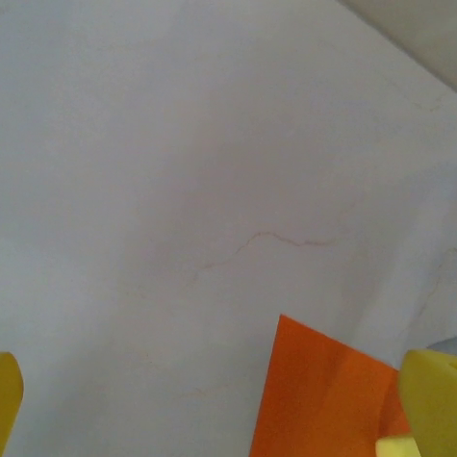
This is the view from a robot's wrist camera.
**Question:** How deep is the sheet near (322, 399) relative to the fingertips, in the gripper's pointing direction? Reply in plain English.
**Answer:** Approximately 11.5 centimeters.

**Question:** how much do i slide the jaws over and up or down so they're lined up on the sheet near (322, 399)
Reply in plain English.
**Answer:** Roughly 8.1 centimeters to the right and 14.6 centimeters down.

